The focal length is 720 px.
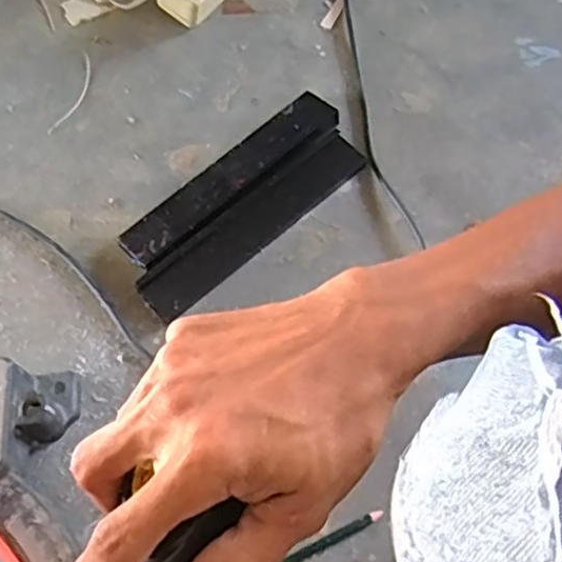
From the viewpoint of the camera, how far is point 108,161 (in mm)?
702

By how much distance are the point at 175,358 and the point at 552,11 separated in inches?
27.38

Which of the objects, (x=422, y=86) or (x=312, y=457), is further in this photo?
(x=422, y=86)

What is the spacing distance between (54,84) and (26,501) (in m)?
0.426

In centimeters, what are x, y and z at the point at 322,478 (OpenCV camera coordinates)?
(1.5, 7.2, 27.6)

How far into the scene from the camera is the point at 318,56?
762 mm

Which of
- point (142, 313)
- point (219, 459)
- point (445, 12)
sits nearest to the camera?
point (219, 459)

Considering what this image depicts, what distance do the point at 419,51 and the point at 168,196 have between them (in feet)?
1.043

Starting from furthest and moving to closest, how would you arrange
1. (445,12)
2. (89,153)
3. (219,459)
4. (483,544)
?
(445,12) > (89,153) > (219,459) > (483,544)

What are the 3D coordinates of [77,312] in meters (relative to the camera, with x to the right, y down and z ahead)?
(-0.182, 0.027, 0.635)

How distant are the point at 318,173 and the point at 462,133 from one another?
6.17 inches

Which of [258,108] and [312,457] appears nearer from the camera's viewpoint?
[312,457]

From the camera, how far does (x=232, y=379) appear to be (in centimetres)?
28.1

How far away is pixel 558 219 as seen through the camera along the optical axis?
332 millimetres

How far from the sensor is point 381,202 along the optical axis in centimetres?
69.1

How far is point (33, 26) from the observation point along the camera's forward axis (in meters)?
0.764

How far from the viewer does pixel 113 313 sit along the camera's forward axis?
2.080 ft

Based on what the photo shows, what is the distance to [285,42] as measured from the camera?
0.770 meters

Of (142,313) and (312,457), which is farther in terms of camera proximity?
(142,313)

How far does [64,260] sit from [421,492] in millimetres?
494

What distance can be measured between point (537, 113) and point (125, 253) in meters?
0.436

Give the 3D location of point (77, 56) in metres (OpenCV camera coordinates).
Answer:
(-0.223, -0.246, 0.752)

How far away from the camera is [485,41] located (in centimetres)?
77.2
